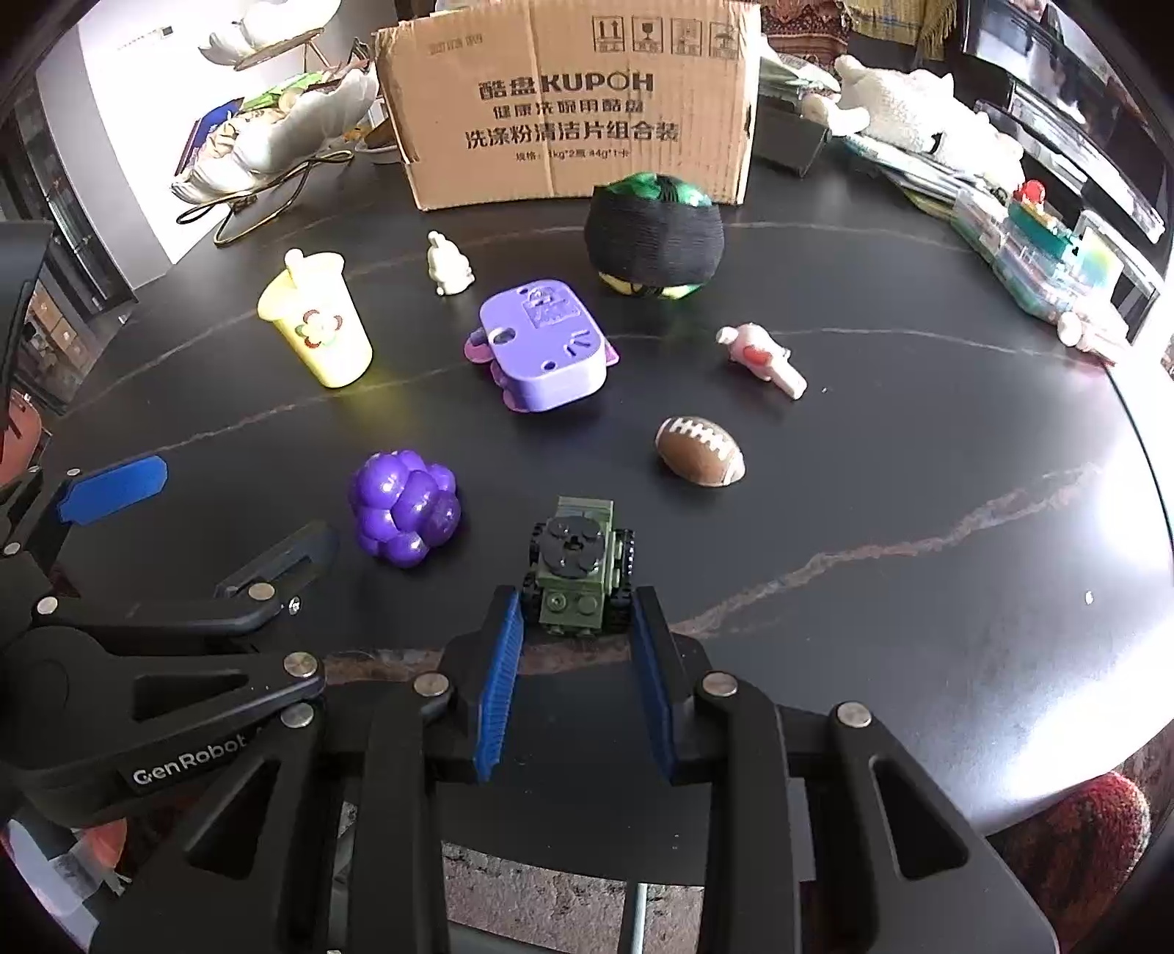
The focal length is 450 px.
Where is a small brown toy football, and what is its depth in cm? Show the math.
Position in the image: (700, 450)
Edges: (658, 431), (744, 474)
Apparent size = sqrt((744 - 658)**2 + (474 - 431)**2) = 96 px
Physical size ~ 3.1 cm
Depth = focal length * physical size / apparent size = 450 * 3.1 / 96 = 14.5 cm
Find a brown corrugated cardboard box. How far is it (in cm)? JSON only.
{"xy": [572, 111], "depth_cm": 20.7}
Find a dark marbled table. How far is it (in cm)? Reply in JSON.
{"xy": [918, 514], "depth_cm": 13.5}
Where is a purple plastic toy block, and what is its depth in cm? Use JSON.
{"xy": [547, 346], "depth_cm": 15.3}
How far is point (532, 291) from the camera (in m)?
0.172
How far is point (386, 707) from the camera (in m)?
0.065
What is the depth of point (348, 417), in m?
0.182
